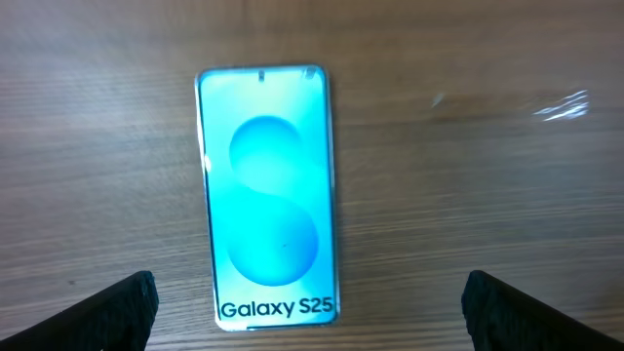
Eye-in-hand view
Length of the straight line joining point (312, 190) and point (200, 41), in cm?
~10.4 cm
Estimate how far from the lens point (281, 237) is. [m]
~0.178 m
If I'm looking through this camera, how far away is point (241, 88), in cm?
~17.1 cm
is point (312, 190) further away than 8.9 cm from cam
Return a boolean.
True
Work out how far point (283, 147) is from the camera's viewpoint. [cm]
~17.4 cm
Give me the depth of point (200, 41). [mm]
~175 mm
